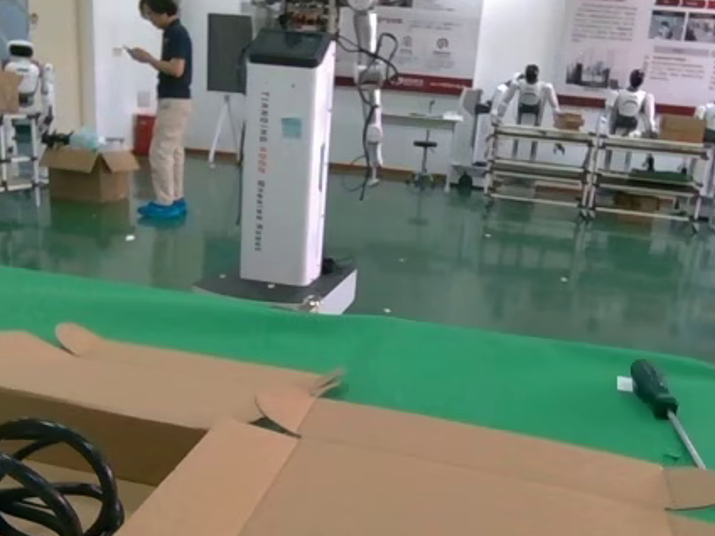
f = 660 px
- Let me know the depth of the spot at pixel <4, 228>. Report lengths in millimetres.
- 4510 millimetres
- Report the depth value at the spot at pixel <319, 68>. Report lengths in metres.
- 2.473 metres
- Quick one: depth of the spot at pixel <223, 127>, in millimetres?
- 7027 millimetres
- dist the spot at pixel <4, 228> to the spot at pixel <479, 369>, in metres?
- 4.567 metres
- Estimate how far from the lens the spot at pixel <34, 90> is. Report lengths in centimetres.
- 527.2 centimetres
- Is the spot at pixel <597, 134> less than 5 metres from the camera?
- no
